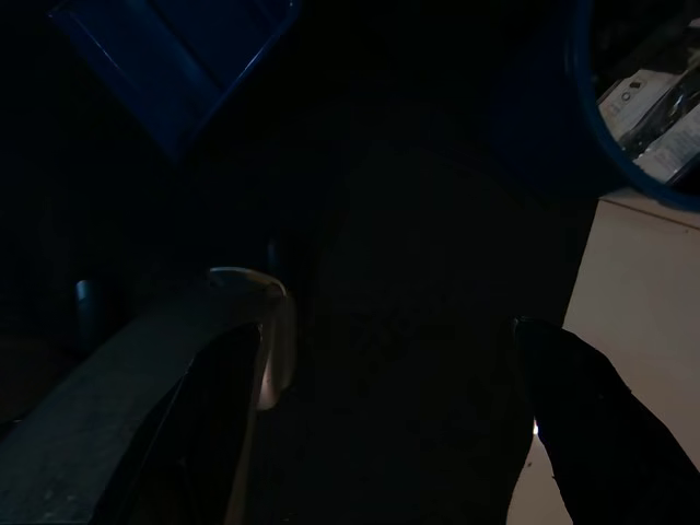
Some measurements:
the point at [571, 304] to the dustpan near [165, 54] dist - 26.5 inches
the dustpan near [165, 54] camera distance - 21.7 inches
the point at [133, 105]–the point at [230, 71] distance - 5.1 inches
